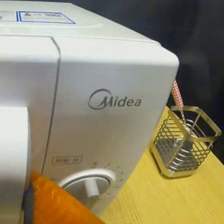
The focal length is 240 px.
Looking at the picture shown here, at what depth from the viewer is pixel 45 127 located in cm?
12.7

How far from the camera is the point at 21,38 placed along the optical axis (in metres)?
0.108

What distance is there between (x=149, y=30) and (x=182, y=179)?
0.425 meters

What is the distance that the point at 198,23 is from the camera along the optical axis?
62.0 cm

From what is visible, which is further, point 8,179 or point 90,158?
point 90,158

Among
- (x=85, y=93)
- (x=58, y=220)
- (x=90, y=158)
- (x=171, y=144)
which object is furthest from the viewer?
(x=171, y=144)

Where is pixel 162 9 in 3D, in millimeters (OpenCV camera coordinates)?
(159, -293, 589)

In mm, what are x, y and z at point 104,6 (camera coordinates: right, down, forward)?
(-1, -285, 541)

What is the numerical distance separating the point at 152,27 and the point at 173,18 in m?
0.075

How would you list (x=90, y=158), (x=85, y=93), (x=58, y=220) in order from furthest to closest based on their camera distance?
1. (x=90, y=158)
2. (x=85, y=93)
3. (x=58, y=220)

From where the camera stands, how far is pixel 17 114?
0.110 metres

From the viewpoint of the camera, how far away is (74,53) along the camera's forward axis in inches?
4.32

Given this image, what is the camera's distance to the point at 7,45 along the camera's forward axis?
99 mm

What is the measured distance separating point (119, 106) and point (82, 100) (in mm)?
23

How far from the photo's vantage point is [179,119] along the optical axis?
400 millimetres

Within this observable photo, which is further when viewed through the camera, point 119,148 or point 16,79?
point 119,148

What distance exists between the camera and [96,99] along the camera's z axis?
128mm

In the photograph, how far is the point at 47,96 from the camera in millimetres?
116

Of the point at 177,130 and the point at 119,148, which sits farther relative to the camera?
the point at 177,130

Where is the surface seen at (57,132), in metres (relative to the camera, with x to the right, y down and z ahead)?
(-0.030, 0.013, 0.132)

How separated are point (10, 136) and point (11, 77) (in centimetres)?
3.2

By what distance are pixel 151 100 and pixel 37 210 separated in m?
0.091

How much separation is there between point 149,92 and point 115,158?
0.188ft
